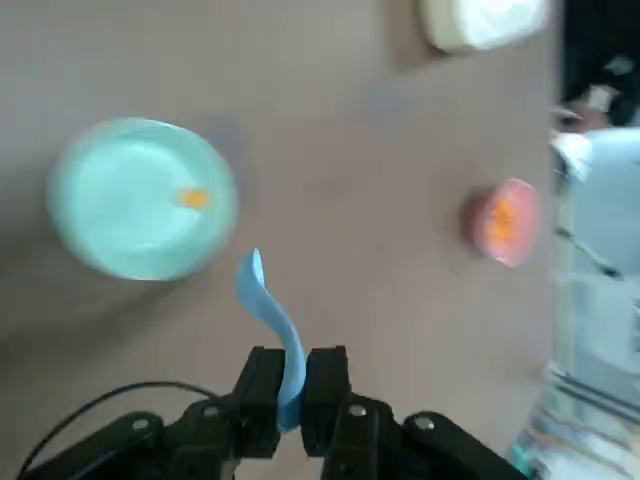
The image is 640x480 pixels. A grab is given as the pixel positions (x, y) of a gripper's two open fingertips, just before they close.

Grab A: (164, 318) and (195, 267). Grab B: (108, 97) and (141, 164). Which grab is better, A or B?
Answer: B

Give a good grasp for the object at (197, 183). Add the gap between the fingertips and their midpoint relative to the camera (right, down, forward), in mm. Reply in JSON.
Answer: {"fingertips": [[171, 215], [219, 257]], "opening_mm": 59, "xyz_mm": [-113, -6, 344]}

